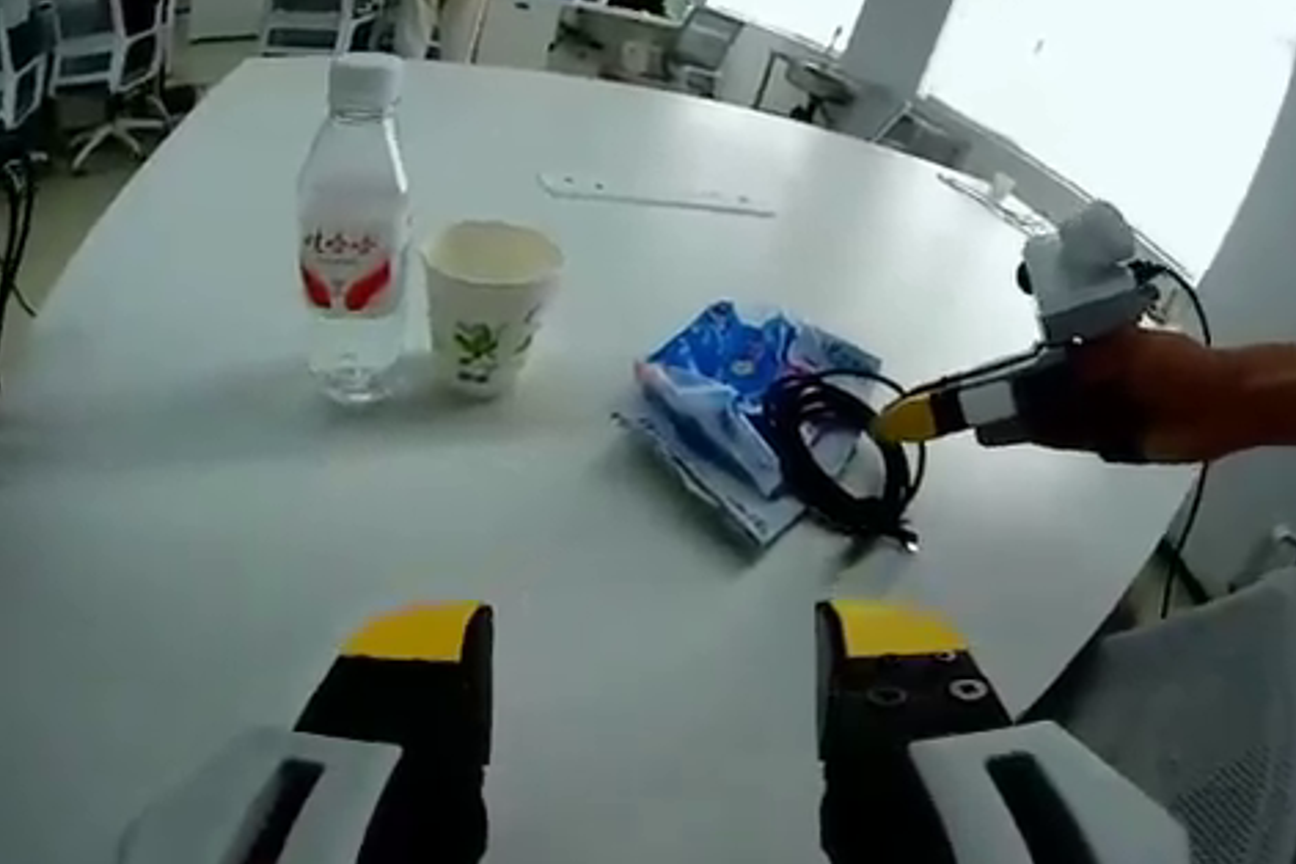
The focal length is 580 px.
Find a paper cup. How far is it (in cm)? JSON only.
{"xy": [469, 337], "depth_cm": 28.1}
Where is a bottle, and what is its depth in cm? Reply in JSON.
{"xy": [353, 204], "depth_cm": 21.5}
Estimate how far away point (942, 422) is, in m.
0.306
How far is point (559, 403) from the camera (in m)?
0.326
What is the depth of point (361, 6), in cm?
210.8
